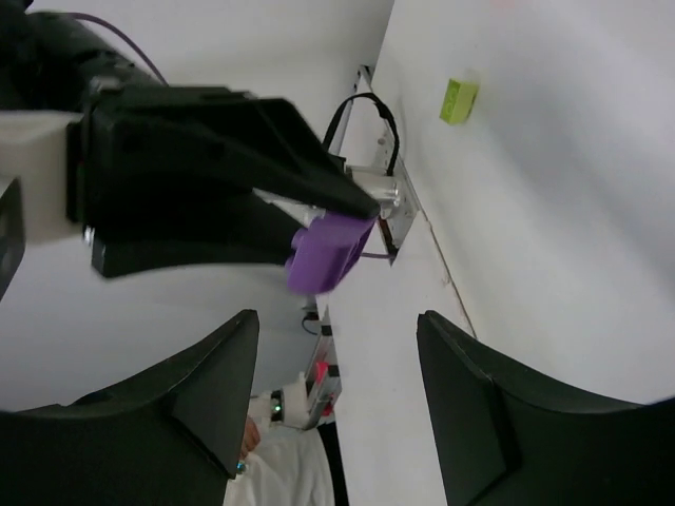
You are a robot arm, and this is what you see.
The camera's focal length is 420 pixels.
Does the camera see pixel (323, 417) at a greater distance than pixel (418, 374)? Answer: Yes.
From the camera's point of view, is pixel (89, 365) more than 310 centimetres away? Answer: No.
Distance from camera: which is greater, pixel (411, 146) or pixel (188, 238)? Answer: Pixel (411, 146).
